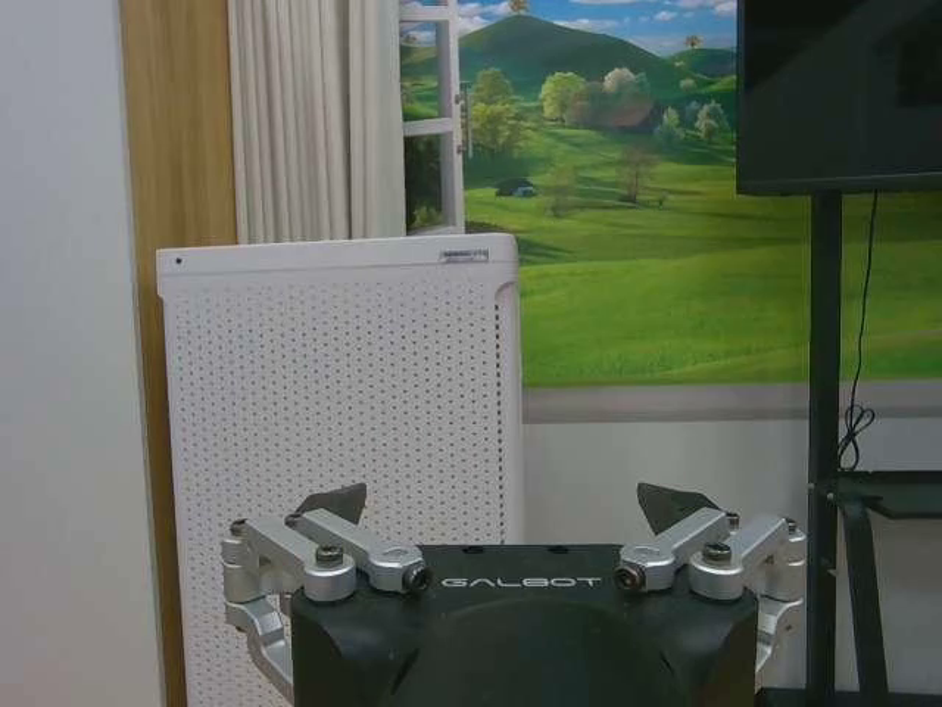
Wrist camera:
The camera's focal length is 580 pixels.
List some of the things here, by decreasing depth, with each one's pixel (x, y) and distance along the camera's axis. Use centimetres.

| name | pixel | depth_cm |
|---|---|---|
| white window frame | [457, 167] | 135.4 |
| green landscape mural | [604, 133] | 130.7 |
| black power cord | [857, 419] | 128.8 |
| beige curtain | [318, 136] | 122.9 |
| black metal TV stand | [895, 495] | 109.7 |
| black flat-screen TV | [833, 95] | 100.4 |
| white perforated board | [392, 366] | 87.0 |

